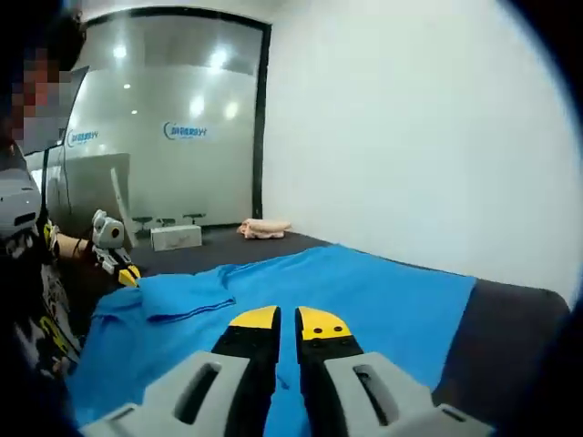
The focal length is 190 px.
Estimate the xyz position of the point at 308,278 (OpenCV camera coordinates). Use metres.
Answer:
(0.037, 0.125, 0.386)

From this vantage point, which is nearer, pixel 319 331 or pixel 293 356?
pixel 319 331

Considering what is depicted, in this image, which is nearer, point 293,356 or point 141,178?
point 293,356

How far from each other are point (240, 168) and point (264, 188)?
0.615 ft

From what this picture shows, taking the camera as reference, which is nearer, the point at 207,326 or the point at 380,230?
the point at 207,326

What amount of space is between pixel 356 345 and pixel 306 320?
3.3 cm

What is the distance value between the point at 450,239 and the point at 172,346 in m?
0.574

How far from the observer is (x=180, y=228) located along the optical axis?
1.912 feet

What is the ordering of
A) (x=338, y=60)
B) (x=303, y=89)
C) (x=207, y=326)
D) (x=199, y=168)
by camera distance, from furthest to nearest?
1. (x=199, y=168)
2. (x=303, y=89)
3. (x=338, y=60)
4. (x=207, y=326)

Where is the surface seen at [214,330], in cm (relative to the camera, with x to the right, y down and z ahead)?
(-9.8, 14.7, 20.4)

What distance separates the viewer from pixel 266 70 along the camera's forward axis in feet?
3.360

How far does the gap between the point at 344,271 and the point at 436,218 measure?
0.275 meters

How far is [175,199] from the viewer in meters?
0.895

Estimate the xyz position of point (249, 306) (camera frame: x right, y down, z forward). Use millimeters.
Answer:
(-65, 139, 274)

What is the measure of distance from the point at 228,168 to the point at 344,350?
1.100 meters

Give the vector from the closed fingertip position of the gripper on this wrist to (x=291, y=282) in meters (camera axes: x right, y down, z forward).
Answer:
(-0.009, 0.072, 0.237)

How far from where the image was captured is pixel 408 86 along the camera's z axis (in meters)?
0.377

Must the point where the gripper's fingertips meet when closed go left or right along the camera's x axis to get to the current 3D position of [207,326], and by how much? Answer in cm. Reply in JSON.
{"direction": "left", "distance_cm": 12.3}

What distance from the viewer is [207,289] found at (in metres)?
0.310

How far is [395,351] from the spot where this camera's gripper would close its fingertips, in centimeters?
15.1

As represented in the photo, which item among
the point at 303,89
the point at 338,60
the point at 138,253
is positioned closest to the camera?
the point at 138,253

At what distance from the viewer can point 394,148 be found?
46.4 centimetres

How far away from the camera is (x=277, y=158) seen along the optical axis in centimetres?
97.3

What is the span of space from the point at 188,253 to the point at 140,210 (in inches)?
22.14

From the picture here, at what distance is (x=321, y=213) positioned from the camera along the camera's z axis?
74.3 centimetres

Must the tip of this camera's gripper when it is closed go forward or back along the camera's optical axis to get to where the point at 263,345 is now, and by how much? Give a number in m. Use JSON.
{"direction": "back", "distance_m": 0.063}

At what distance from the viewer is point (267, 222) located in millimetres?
799
